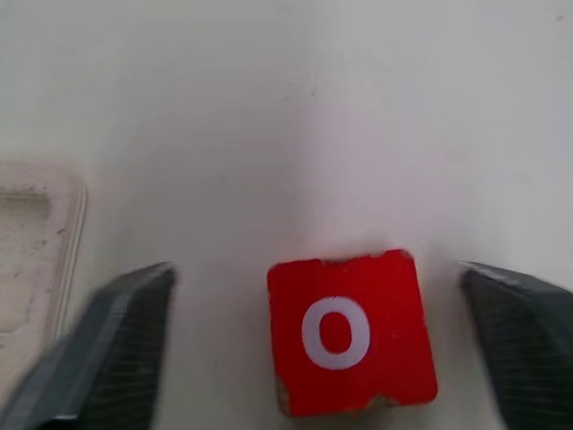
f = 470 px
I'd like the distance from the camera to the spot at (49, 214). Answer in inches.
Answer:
Approx. 4.2 inches.
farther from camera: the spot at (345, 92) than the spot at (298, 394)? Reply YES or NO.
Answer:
YES.
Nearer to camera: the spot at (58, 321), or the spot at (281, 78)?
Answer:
The spot at (58, 321).
